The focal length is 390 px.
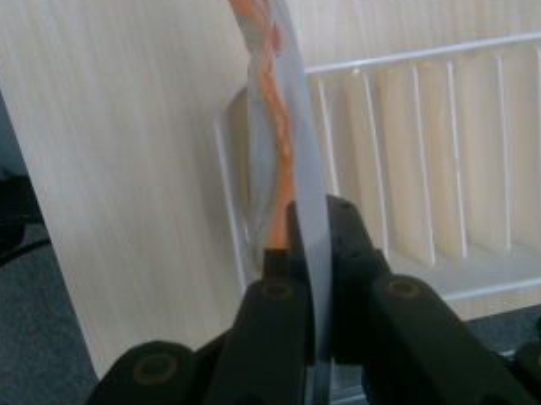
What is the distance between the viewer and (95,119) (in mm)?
288

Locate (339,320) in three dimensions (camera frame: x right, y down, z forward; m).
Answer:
(0.015, 0.025, 0.081)

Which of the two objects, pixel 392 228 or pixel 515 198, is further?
pixel 392 228

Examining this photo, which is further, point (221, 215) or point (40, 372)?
point (40, 372)

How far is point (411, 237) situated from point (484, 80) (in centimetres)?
11.0

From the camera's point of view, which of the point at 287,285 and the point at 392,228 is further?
the point at 392,228

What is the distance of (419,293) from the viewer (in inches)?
2.79

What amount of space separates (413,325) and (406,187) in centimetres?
21.6

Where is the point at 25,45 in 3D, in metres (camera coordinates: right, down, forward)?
(-0.173, -0.112, 0.277)

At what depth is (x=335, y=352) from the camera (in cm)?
8.0

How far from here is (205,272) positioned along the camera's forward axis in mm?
311

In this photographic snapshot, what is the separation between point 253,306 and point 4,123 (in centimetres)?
37.4

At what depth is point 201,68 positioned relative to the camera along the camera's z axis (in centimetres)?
28.3

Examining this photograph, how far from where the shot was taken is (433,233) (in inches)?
10.32

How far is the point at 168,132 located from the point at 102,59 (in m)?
0.07

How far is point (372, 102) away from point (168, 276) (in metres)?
0.20

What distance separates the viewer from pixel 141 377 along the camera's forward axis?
5.5 centimetres

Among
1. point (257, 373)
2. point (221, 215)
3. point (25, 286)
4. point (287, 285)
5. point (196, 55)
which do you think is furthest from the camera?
point (25, 286)

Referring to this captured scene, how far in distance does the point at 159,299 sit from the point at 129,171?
0.344ft

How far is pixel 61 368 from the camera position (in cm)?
97.7

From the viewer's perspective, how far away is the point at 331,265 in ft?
0.28

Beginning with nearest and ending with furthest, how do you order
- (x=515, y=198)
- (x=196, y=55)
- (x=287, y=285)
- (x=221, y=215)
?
(x=287, y=285) < (x=515, y=198) < (x=196, y=55) < (x=221, y=215)

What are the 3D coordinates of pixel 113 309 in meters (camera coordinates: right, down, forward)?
(-0.127, 0.087, 0.315)
